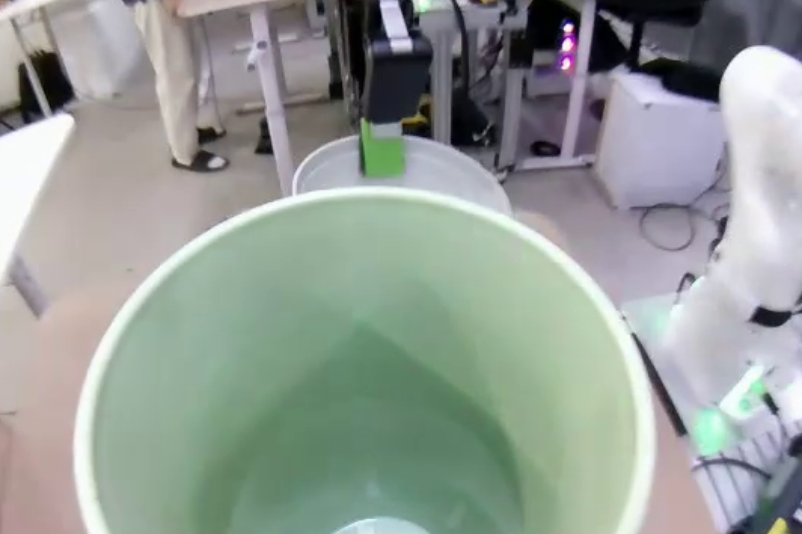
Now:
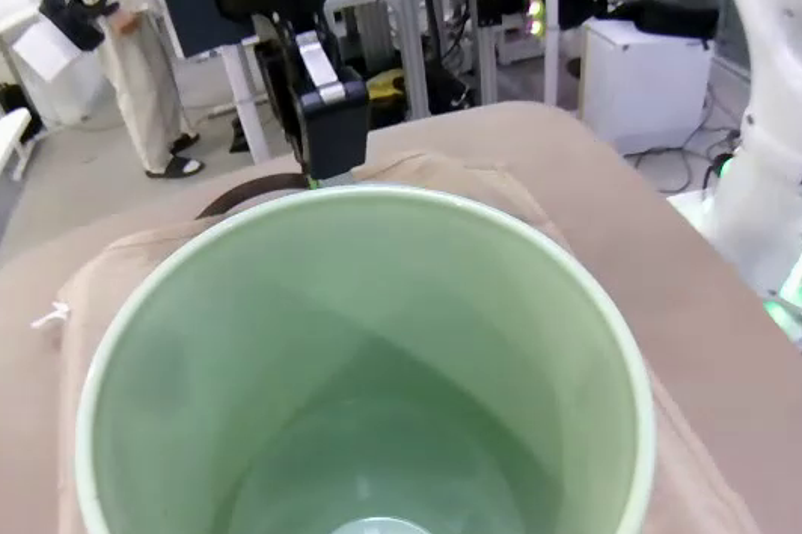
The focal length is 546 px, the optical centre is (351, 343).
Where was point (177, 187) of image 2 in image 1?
[200, 182]
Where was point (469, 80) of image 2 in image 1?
[493, 113]
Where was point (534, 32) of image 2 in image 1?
[564, 68]
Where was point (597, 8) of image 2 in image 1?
[628, 56]
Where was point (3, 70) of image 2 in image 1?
[42, 38]
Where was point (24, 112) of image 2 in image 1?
[69, 120]
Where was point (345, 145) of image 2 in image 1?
moved
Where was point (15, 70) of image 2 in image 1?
[53, 39]
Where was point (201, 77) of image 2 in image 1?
[235, 71]
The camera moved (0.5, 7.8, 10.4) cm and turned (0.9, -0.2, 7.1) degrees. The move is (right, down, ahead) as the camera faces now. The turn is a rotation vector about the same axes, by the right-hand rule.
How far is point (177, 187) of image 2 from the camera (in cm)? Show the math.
Match in image 1: (200, 182)
Lens distortion: too large to triangulate
Estimated depth ~ 223.9 cm
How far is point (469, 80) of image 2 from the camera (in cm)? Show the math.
Match in image 1: (493, 113)
Lens distortion: too large to triangulate
Estimated depth ~ 214.5 cm
